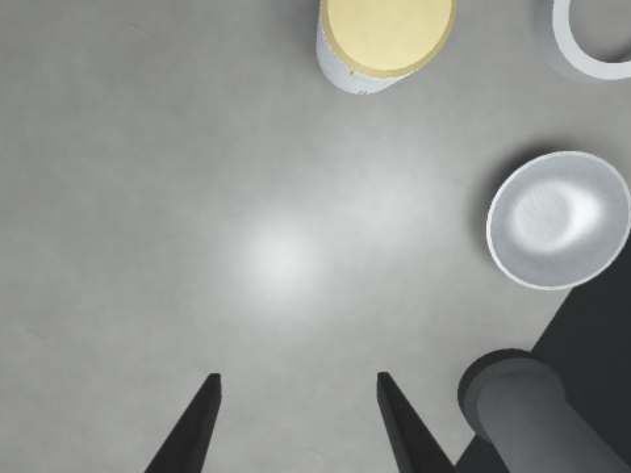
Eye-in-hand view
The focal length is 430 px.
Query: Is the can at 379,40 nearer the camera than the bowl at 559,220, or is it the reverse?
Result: can
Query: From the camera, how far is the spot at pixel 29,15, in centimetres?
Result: 32.9
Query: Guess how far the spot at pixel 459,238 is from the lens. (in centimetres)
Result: 37.9
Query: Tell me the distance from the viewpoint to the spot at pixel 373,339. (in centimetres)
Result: 40.0
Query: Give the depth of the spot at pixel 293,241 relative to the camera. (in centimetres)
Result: 37.7
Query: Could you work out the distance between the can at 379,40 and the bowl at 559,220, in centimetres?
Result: 23.6
